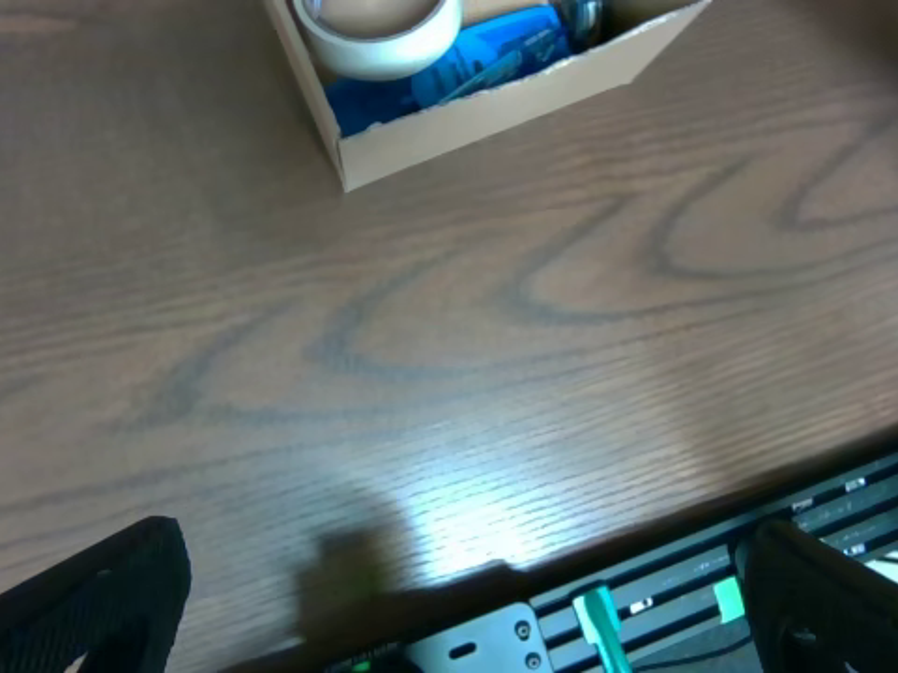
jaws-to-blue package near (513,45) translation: 3 cm to the right, 7 cm up and 31 cm forward.
